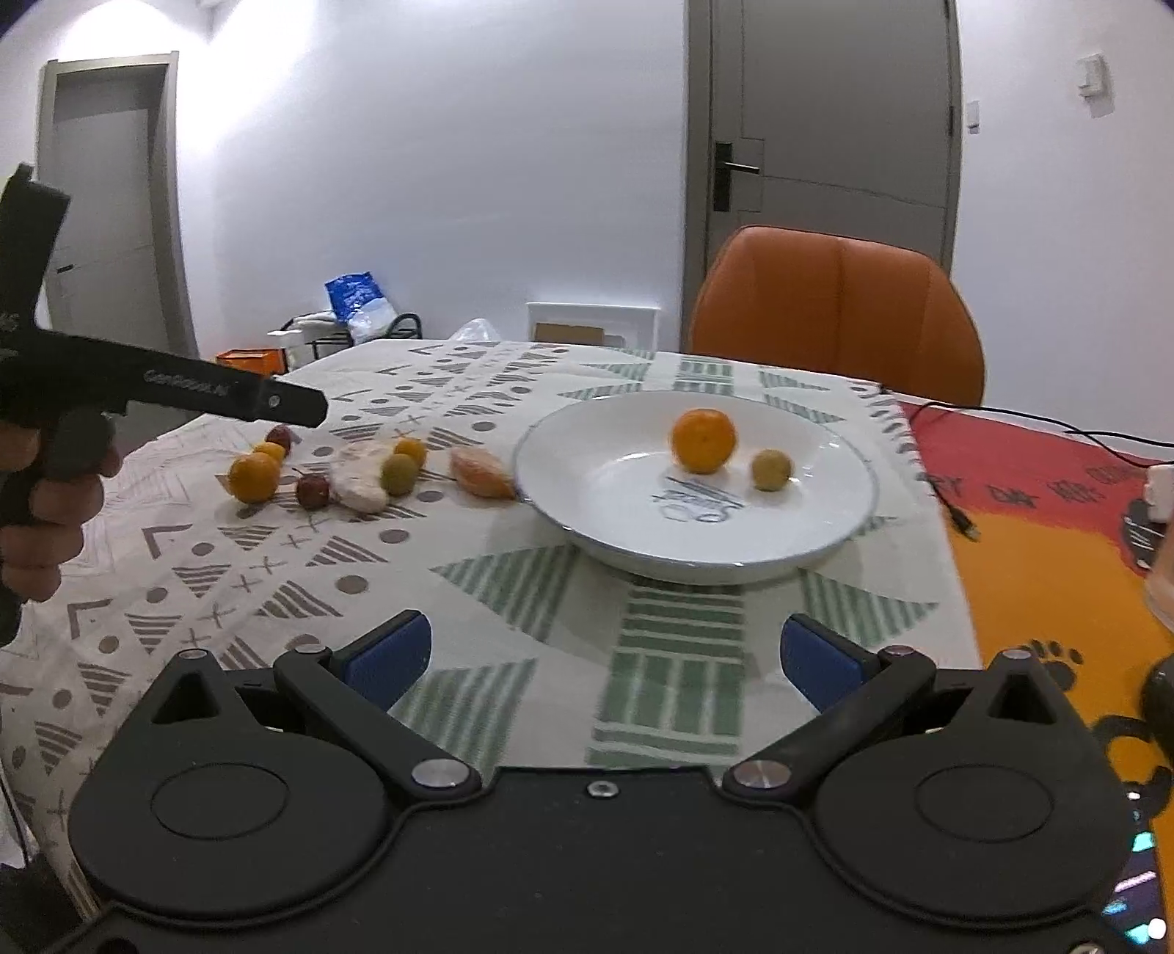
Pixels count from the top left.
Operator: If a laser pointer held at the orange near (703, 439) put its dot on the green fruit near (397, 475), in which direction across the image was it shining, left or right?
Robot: left
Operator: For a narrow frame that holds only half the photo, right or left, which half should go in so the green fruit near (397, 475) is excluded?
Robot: right
